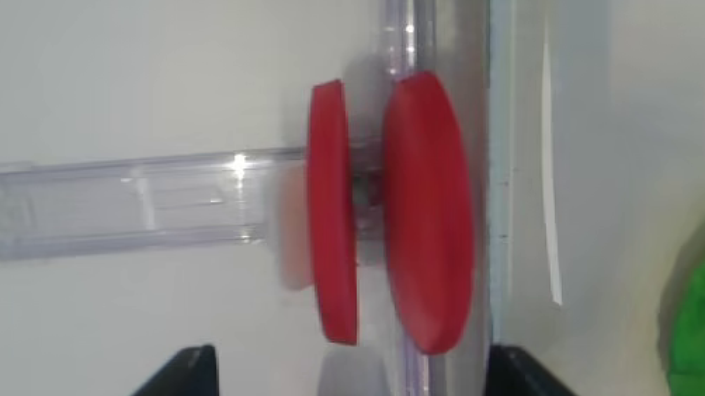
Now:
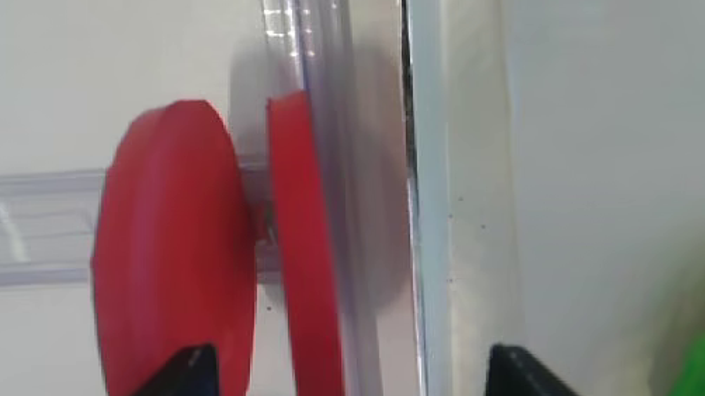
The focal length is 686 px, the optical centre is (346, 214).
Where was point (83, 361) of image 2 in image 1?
[201, 313]
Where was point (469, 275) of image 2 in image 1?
[518, 231]
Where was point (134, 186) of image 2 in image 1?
[329, 126]
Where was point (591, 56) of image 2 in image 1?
[611, 58]
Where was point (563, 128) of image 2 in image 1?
[590, 112]
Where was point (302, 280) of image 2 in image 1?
[450, 185]
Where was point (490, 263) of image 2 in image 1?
[535, 220]
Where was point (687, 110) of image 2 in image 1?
[681, 97]
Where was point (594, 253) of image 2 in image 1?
[614, 210]
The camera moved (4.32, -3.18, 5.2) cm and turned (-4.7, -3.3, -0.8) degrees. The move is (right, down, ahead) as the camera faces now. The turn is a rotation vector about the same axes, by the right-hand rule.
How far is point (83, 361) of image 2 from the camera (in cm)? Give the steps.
In image 1: (201, 313)
Lens distortion: small
Corrected for the turn = (201, 313) rotated by (4.7, 3.3, 0.8) degrees = (242, 254)
Parallax in x = 242 - 83 = 159 px
Pixels from centre = 242 - 346 = -104 px
Depth = (focal length × move right - pixels from centre × move ahead) / parallax = (686 × 4.32 - (-104) × 5.2) / 159 = (2963.52 - (-540.8)) / 159 = 3504.32 / 159 = 22.0 cm
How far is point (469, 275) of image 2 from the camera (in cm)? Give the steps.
In image 1: (518, 231)
Lens distortion: small
Corrected for the turn = (518, 231) rotated by (4.7, 3.3, 0.8) degrees = (561, 177)
Parallax in y = 177 - 275 = -98 px
Pixels from centre = 177 - 214 = -37 px
Depth = (focal length × move down - pixels from centre × move ahead) / parallax = (686 × (-3.18) - (-37) × 5.2) / (-98) = (-2181.48 - (-192.4)) / (-98) = -1989.08 / (-98) = 20.3 cm
